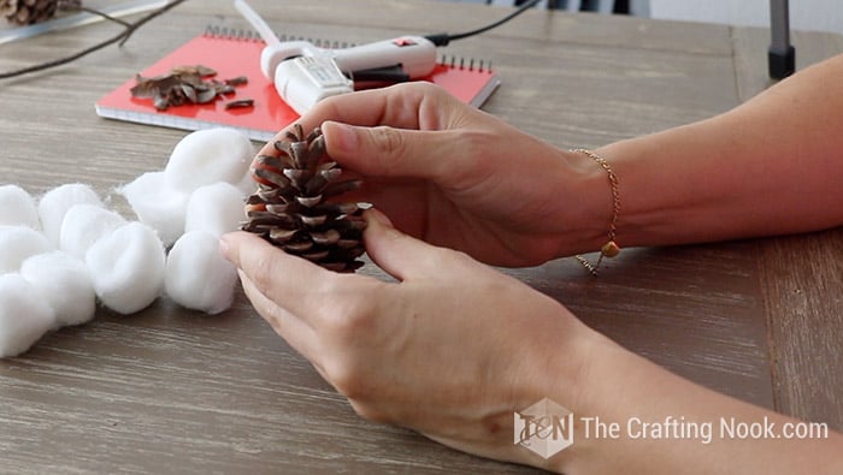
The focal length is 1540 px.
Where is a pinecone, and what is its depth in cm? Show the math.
Pixel: (306, 203)
Opposite edges: (275, 143), (346, 271)
Span in pixels = √((346 − 275)² + (271 − 143)²) = 146 px
Real span ≈ 5.7 cm
Distance = focal length × real span ÷ span in pixels = 1540 × 5.7 ÷ 146 = 60.1 cm
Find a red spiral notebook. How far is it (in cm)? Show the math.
Pixel: (258, 90)
Opposite edges: (95, 105), (496, 79)
Span in pixels = √((496 − 95)² + (105 − 79)²) = 402 px
Real span ≈ 22.2 cm
Distance = focal length × real span ÷ span in pixels = 1540 × 22.2 ÷ 402 = 85.0 cm
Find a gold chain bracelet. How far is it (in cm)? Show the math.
Pixel: (615, 211)
Opposite edges: (596, 274), (601, 156)
Span in pixels = √((601 − 596)² + (274 − 156)²) = 118 px
Real span ≈ 5.3 cm
Distance = focal length × real span ÷ span in pixels = 1540 × 5.3 ÷ 118 = 69.2 cm
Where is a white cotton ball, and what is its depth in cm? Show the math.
Pixel: (128, 267)
Opposite edges: (121, 313), (134, 221)
Span in pixels = √((134 − 121)² + (313 − 221)²) = 93 px
Real span ≈ 3.8 cm
Distance = focal length × real span ÷ span in pixels = 1540 × 3.8 ÷ 93 = 62.9 cm
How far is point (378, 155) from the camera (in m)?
0.618
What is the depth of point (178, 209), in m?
0.685
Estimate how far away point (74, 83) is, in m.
0.872
